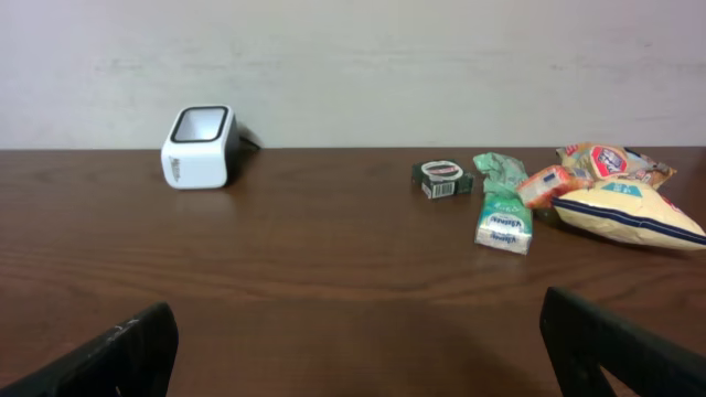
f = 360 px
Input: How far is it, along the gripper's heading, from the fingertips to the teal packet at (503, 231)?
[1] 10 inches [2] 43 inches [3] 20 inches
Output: [1] 10 inches
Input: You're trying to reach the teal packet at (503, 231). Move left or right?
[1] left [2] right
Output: [2] right
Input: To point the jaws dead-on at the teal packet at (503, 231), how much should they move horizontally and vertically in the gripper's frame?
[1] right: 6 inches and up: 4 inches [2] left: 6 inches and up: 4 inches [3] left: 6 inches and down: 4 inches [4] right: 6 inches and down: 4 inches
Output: [4] right: 6 inches and down: 4 inches
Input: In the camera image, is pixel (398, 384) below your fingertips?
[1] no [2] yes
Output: [2] yes
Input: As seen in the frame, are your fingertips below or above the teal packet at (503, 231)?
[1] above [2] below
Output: [2] below
